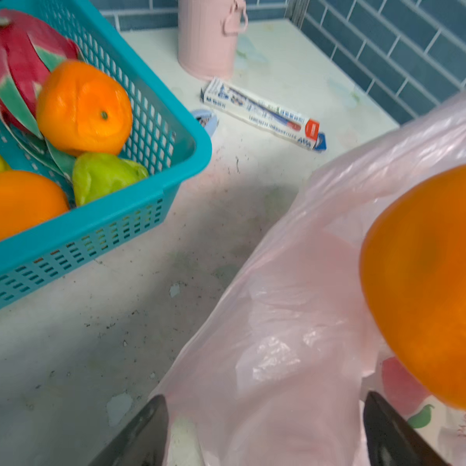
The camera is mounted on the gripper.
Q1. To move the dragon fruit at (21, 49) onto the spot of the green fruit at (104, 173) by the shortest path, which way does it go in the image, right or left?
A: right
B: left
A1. A: right

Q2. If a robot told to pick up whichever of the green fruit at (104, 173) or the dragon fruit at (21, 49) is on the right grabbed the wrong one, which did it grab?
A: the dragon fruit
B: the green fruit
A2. A: the dragon fruit

